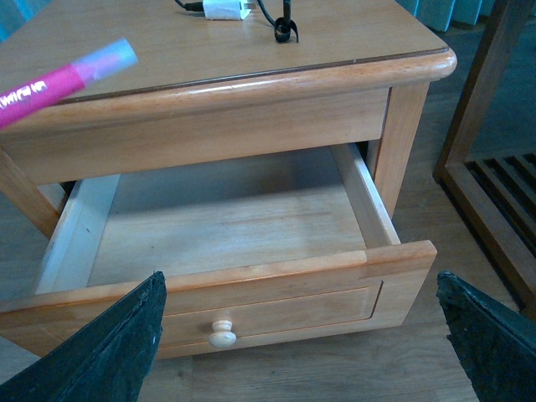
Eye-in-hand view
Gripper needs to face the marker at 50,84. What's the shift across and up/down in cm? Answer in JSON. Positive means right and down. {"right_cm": -13.3, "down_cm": -3.5}
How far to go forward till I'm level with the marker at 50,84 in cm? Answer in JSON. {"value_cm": 12.2}
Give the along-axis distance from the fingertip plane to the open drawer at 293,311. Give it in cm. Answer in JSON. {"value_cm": 14.0}
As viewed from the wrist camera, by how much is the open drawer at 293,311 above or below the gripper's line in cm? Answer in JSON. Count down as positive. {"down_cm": 16.7}
